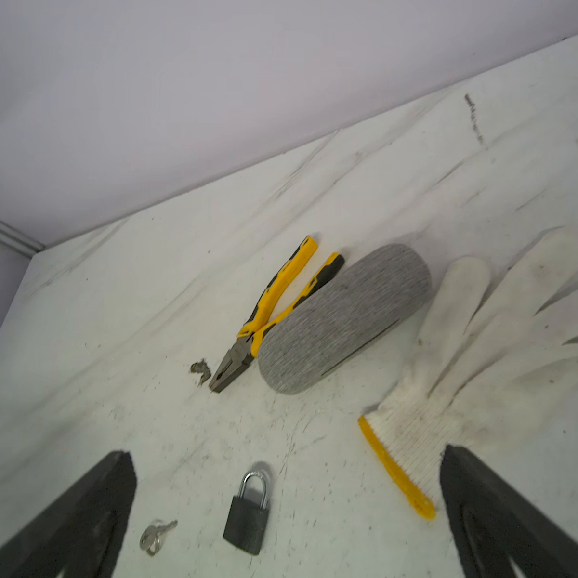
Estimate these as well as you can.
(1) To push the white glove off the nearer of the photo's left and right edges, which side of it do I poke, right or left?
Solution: Left.
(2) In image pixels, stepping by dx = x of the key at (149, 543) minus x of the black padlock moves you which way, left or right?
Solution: Left.
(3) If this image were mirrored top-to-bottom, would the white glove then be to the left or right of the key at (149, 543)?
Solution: Right.
